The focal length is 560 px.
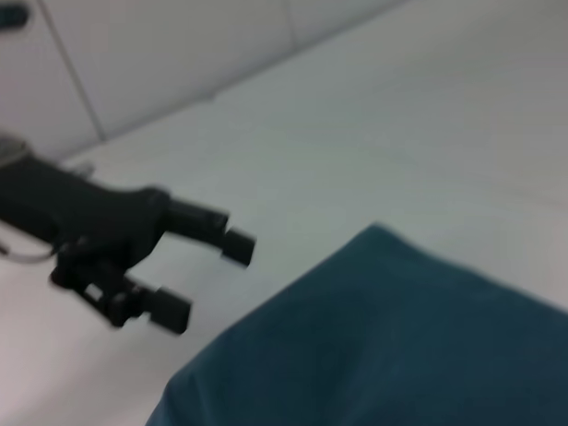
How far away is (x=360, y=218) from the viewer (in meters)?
0.519

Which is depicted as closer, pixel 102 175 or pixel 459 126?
pixel 459 126

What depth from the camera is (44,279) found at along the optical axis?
56.8 centimetres

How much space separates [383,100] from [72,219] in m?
0.496

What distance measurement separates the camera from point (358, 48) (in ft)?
3.081

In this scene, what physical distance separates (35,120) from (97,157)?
110 millimetres

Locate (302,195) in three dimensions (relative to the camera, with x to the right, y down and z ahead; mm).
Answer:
(20, -18, 579)

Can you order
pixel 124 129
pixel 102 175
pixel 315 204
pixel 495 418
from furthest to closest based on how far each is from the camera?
pixel 124 129 → pixel 102 175 → pixel 315 204 → pixel 495 418

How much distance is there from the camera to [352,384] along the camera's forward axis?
361 mm

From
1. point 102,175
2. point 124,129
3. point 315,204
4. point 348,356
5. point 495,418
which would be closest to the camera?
point 495,418

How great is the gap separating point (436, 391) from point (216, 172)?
1.347 ft

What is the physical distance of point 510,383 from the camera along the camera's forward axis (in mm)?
335

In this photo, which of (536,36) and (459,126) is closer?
(459,126)

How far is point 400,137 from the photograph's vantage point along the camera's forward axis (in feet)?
2.091

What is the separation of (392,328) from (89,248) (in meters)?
0.209

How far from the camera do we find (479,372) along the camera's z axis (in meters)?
0.347

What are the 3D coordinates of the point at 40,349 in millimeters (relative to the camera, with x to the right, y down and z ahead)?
(-205, 115, 478)

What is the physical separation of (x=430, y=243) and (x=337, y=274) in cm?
8.2

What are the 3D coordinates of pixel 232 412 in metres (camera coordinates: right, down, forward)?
(-0.033, 0.130, 0.366)

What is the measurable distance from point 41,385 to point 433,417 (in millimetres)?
298

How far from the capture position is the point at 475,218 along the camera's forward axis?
47.6cm

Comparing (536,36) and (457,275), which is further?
(536,36)

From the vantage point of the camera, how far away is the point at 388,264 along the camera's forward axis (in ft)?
1.484
